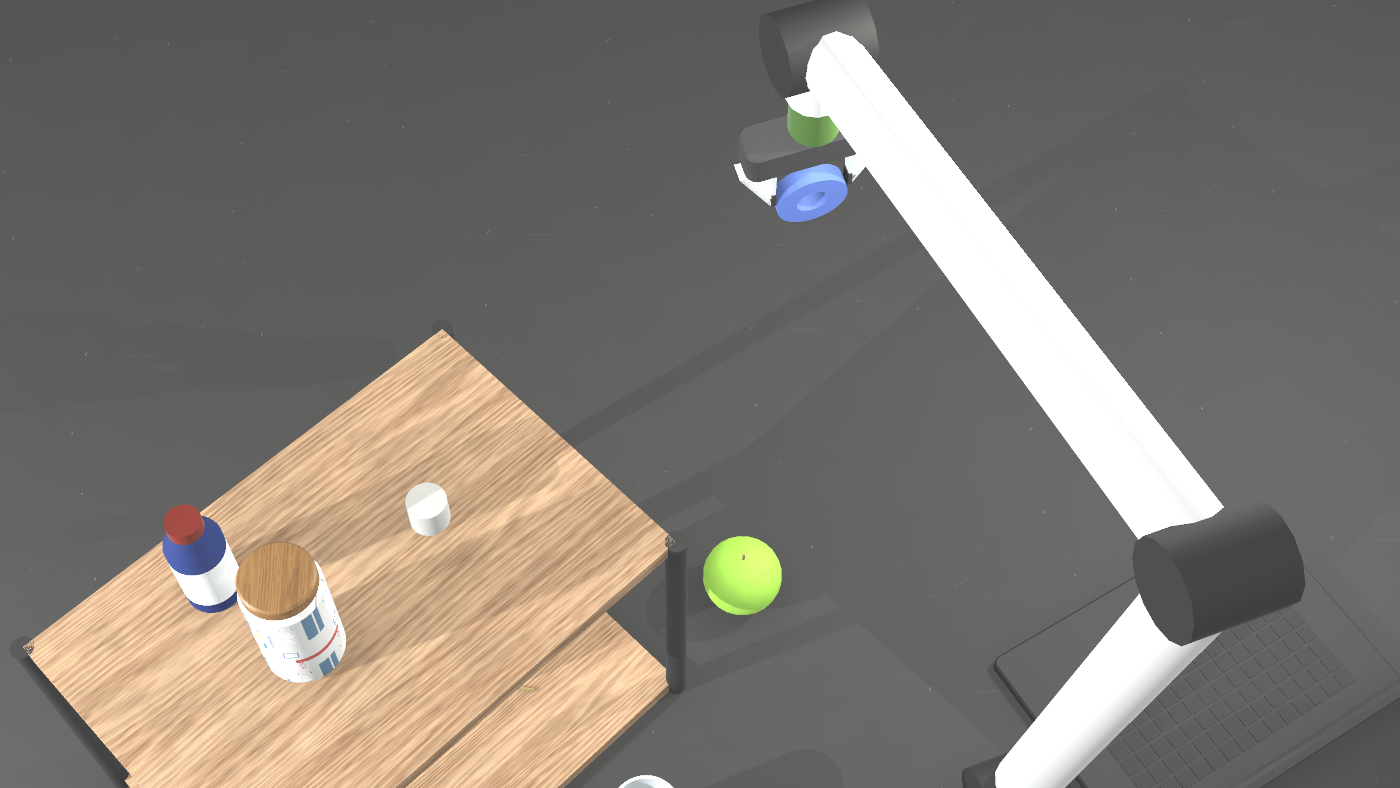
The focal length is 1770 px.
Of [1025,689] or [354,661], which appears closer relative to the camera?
[354,661]

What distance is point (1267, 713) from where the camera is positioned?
179.1cm

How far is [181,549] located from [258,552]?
0.080 metres

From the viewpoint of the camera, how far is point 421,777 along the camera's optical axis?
5.712ft

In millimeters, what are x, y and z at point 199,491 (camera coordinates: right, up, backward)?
(-544, -106, -1926)

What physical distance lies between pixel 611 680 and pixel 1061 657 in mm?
463

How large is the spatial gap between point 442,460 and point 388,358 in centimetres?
46.5

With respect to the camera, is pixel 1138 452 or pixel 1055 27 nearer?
pixel 1138 452

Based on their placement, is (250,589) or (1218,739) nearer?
(250,589)

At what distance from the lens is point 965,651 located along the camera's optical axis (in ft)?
6.025

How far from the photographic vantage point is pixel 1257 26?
2.310 meters

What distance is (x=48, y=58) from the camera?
2.256m

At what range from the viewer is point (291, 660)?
1.424 metres

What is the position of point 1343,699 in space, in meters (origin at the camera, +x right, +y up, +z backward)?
(0.655, -0.311, -1.800)

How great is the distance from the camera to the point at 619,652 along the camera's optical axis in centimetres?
181.4

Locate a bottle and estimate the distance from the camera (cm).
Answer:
[200, 559], 142.9 cm

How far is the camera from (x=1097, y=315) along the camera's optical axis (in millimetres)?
2064

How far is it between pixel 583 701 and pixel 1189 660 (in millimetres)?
741
